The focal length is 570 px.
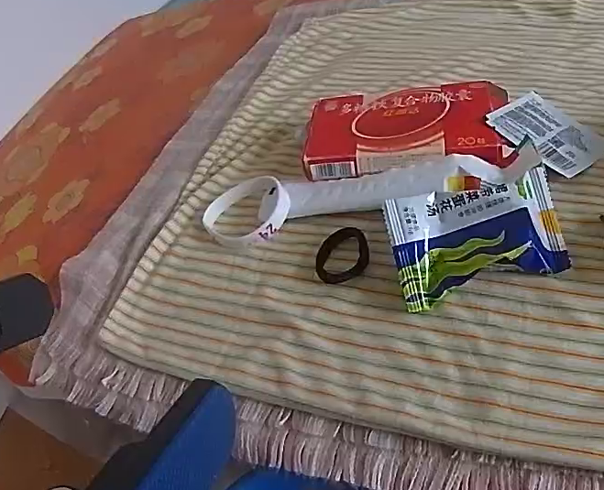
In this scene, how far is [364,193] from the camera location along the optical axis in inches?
14.44

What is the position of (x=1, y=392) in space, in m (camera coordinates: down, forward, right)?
(0.258, 0.893, -0.560)

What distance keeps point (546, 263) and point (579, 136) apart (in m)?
0.12

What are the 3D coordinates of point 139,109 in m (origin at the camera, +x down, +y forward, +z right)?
(-0.162, 0.675, -0.210)

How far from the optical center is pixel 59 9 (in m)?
0.93

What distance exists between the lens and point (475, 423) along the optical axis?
10.05 inches

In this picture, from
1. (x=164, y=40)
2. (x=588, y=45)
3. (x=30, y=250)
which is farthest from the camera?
(x=164, y=40)

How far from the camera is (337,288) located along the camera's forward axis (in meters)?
0.34

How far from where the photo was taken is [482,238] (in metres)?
0.30

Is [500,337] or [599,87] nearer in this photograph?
[500,337]

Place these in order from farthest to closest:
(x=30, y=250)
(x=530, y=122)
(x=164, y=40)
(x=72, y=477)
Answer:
(x=164, y=40) > (x=72, y=477) > (x=30, y=250) > (x=530, y=122)

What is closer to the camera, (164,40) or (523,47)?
(523,47)

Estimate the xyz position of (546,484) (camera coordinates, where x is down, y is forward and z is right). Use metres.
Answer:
(0.113, 0.226, 0.106)

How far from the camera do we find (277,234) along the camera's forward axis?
39.6 cm

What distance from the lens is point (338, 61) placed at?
53.0cm

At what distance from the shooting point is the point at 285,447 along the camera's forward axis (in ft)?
0.96

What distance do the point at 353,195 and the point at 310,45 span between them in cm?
27.3

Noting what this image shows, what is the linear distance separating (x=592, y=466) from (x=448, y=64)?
36.4 cm

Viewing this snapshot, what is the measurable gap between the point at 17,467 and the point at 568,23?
980mm

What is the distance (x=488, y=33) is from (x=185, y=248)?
1.111ft

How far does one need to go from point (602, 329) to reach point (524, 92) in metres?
0.23

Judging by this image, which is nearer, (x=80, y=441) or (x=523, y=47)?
(x=523, y=47)

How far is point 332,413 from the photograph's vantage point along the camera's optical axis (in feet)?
0.95
